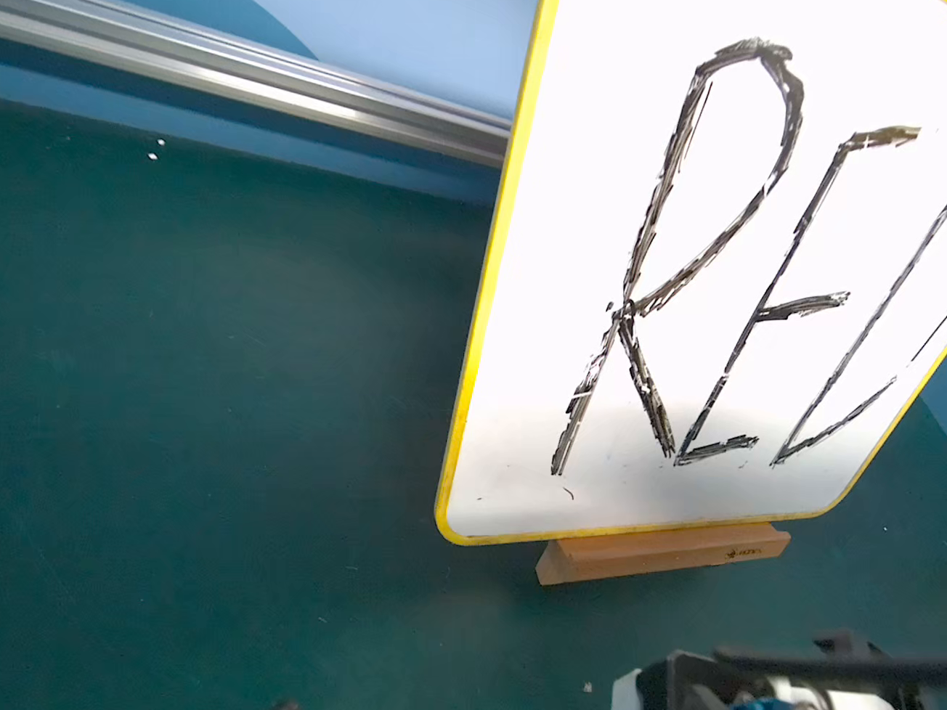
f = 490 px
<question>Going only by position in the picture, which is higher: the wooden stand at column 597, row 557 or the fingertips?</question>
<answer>The wooden stand at column 597, row 557.</answer>
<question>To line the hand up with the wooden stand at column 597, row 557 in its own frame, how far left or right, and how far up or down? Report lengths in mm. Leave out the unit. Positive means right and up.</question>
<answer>(64, -115)</answer>
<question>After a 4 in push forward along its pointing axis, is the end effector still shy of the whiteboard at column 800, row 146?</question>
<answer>Yes.</answer>
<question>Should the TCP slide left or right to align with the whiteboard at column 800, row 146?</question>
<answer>right</answer>
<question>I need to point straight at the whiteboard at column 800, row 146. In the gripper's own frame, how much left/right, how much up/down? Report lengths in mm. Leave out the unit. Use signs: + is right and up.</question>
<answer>(137, 90)</answer>
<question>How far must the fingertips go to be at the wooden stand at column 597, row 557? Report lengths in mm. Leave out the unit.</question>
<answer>209</answer>
